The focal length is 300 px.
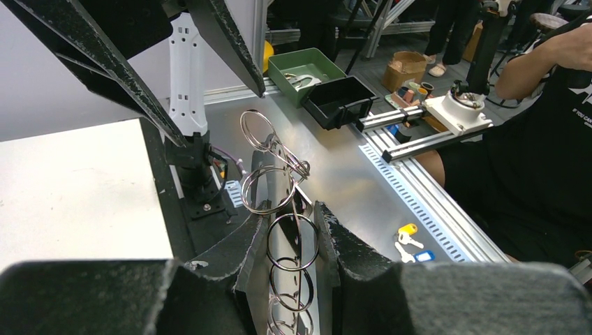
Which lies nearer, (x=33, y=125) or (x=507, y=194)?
(x=33, y=125)

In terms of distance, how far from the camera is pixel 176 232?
0.571 metres

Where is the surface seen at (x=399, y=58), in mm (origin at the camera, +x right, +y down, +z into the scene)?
(856, -953, 2575)

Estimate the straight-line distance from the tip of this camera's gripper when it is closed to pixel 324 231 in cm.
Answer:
4.6

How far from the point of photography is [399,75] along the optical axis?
8.104 ft

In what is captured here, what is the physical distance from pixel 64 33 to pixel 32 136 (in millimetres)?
739

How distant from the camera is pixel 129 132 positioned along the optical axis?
2.360 feet

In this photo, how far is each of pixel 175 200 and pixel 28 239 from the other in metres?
0.245

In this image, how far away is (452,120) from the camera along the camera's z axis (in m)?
0.880

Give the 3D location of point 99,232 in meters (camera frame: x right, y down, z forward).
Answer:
(-0.364, 0.113, 0.547)

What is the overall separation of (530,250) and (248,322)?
0.906 m

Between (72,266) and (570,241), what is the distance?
1026 mm

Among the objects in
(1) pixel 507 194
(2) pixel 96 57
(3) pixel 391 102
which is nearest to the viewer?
(2) pixel 96 57

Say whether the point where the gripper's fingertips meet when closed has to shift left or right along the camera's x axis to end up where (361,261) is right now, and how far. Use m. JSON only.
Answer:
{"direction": "right", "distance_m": 0.017}

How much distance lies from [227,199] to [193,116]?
190 mm

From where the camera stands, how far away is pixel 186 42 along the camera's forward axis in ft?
1.509

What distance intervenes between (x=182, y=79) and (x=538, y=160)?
0.871 m

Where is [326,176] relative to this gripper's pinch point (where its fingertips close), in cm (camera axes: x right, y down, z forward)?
(6.5, -0.5, 57.0)

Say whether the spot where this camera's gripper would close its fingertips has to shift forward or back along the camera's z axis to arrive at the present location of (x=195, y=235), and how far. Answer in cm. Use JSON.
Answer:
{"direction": "forward", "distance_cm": 42.0}

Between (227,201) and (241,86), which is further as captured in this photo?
(241,86)

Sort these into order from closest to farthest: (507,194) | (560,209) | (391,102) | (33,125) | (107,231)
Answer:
(107,231) < (33,125) < (560,209) < (507,194) < (391,102)

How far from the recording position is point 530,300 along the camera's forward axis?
31mm

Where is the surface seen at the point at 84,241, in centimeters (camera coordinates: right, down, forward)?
(-38.0, 12.6, 53.1)

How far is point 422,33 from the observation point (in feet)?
11.109

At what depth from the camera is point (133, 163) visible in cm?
66.1

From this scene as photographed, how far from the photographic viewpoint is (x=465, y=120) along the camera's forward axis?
880 millimetres

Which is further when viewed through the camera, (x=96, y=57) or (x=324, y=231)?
(x=96, y=57)
